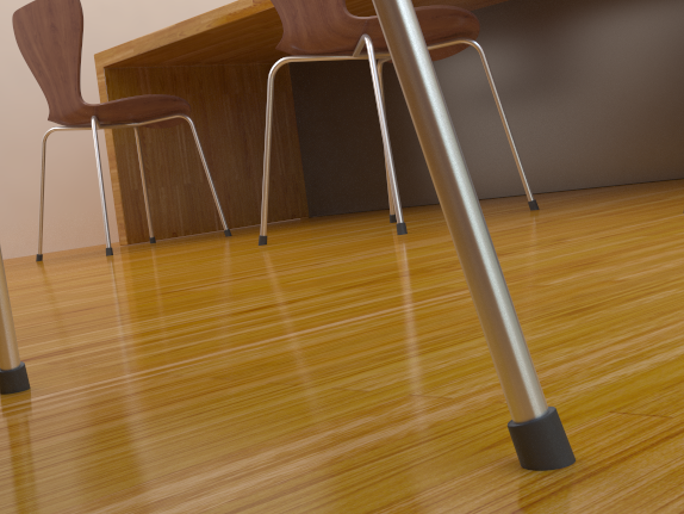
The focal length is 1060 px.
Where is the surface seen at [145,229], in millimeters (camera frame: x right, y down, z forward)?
(-617, -88, 3375)

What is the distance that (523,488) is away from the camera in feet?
1.04

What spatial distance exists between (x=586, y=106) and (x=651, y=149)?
229 mm

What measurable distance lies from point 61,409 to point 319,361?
0.14 m

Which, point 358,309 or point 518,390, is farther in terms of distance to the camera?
point 358,309

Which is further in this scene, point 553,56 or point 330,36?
point 553,56

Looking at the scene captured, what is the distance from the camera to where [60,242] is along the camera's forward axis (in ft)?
12.5

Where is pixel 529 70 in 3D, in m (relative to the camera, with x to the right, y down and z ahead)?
(0.53, -0.52, 2.94)

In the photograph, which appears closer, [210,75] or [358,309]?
[358,309]

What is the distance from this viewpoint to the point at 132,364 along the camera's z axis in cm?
69

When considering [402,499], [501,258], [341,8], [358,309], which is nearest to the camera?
[402,499]

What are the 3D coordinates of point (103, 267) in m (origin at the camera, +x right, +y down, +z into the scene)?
(-0.46, 0.02, 2.09)

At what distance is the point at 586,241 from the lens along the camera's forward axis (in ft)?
3.78

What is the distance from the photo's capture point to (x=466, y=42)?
204 centimetres

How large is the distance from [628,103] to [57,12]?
1496mm

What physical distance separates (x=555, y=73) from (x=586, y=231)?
5.50 feet

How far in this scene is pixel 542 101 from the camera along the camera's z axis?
115 inches

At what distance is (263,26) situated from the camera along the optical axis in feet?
9.49

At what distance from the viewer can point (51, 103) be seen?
114 inches

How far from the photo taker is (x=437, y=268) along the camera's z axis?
42.1 inches

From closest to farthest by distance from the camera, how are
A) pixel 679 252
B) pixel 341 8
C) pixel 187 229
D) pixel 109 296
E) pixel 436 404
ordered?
pixel 436 404 → pixel 679 252 → pixel 109 296 → pixel 341 8 → pixel 187 229

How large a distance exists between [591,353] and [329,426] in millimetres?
147

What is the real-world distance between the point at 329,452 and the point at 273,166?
3.34 metres
